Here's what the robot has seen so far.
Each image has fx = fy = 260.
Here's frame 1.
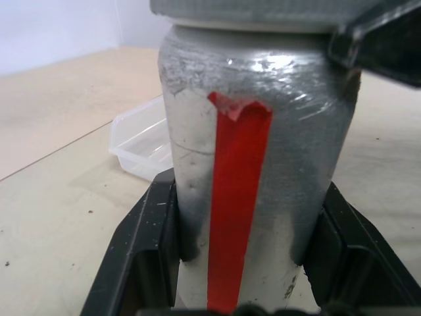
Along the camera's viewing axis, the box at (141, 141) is 264 millimetres out.
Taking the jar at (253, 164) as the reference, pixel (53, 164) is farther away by 192 millimetres.
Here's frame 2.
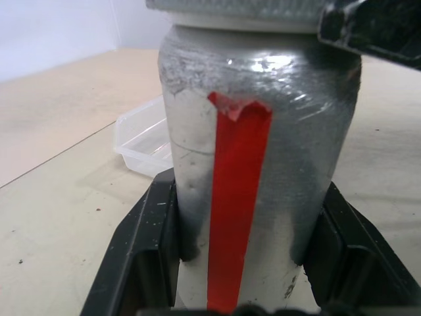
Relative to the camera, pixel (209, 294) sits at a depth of 79 millimetres.
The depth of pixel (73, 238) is 172 millimetres.
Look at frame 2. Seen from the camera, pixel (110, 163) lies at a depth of 247 millimetres.
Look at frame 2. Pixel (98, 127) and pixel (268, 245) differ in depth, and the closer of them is pixel (268, 245).
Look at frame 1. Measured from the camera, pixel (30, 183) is 222 millimetres away.
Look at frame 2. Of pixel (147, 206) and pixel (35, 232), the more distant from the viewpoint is pixel (35, 232).
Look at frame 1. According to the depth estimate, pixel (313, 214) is 65 millimetres from the camera.
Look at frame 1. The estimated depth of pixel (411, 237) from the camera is 153 millimetres.
